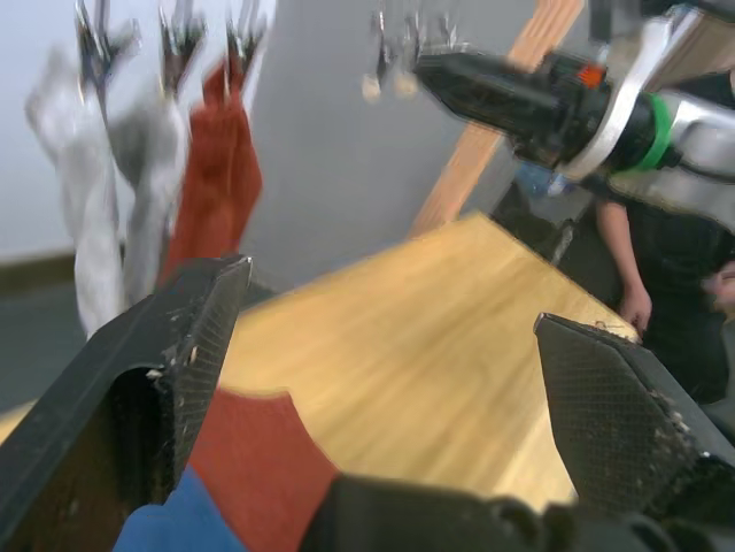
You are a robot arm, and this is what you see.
Which is closer to where the photo was taken from, the surface at x=454, y=105 or the surface at x=372, y=299?
the surface at x=454, y=105
what is distance of the surface at x=371, y=360 to the camera
Answer in metres.
0.402 m
Between the surface at x=204, y=367 and the table at x=426, y=334, which is at greater depth?
the table at x=426, y=334
Which is the far one, the surface at x=627, y=345 or the surface at x=346, y=375?
the surface at x=346, y=375
Next, the distance between the surface at x=346, y=375 and the table at x=426, y=334. Answer in metres.
0.102 m
Distance between the surface at x=627, y=345 and the surface at x=371, y=360 please
Answer in metres.
0.329 m
